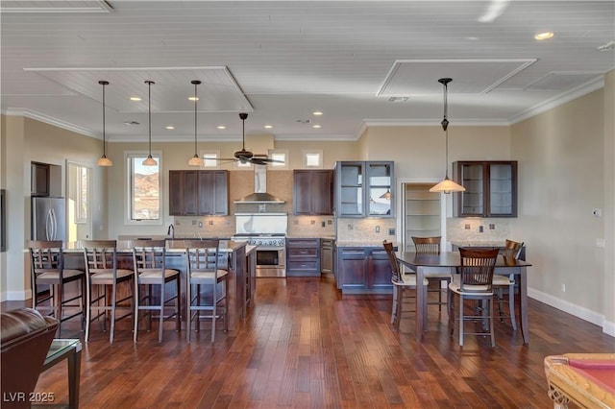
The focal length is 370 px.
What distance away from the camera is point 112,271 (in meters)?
4.26

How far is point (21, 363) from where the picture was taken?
1542 mm

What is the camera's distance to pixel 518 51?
3.85 meters

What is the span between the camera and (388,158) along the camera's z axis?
22.9 ft

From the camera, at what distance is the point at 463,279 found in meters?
4.11

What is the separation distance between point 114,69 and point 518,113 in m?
6.32

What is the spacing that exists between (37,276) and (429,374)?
14.4 feet

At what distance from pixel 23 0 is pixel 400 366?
4360 mm

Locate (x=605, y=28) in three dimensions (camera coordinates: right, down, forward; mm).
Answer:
(2689, -1589, 3350)

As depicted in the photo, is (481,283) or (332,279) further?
(332,279)

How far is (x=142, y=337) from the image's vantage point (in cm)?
430

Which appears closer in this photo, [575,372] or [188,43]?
[575,372]

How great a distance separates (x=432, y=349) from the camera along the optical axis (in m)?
3.90

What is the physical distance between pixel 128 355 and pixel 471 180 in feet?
19.8

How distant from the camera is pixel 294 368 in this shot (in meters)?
3.44

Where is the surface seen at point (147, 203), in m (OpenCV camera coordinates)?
(-3.77, -0.03, 8.77)

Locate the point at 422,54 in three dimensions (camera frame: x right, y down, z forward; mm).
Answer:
(1211, -1586, 3920)

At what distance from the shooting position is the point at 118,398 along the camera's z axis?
9.47ft

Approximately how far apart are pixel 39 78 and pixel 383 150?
5.34 m

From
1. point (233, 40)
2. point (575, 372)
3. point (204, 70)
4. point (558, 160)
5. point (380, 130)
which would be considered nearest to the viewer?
point (575, 372)

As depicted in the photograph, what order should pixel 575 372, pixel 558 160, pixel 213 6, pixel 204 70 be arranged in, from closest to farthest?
pixel 575 372 → pixel 213 6 → pixel 204 70 → pixel 558 160

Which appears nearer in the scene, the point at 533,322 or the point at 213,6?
the point at 213,6

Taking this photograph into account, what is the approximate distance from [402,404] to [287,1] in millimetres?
3194
